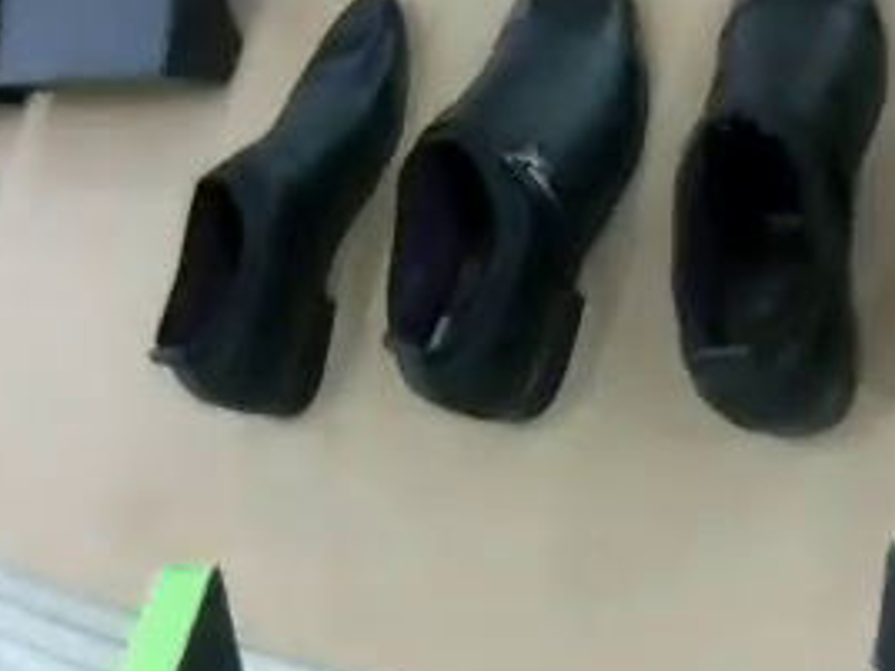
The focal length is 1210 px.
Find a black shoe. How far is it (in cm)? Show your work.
Position in the image: (512, 185)
Edges: (419, 140), (611, 207)
Size in the image = √((611 - 419)² + (207 - 140)²) = 203 px
Physical size ≈ 10.3 cm
Distance from the camera = focal length · physical size / size in the image = 1210 · 10.3 / 203 = 61.4 cm
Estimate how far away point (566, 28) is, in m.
0.645
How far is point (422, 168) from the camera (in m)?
0.589
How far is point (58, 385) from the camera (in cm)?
82.6
